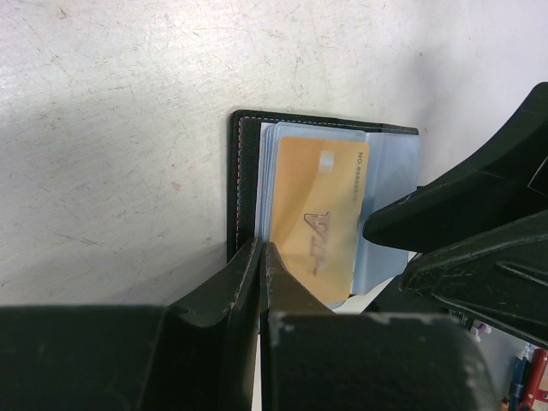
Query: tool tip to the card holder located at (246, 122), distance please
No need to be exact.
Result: approximately 0.05 m
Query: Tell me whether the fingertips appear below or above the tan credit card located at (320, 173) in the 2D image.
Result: below
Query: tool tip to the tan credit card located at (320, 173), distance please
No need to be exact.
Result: approximately 0.05 m
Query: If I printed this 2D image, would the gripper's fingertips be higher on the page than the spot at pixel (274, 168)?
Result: no
